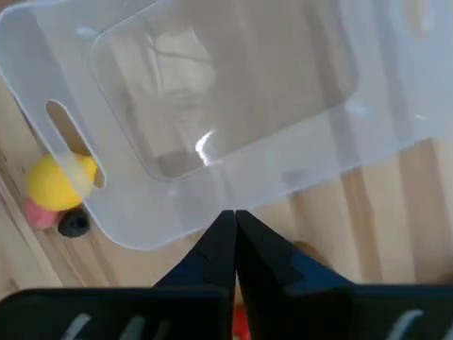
Question: If this photo were placed immediately to the left of another photo, would the slot handle be closer to the join than to this photo's outer edge? Format: JSON
Answer: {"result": "no"}

Question: In a list sorted by decreasing x-coordinate, would an object exactly at the image centre come after or before the slot handle? Format: JSON
Answer: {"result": "before"}

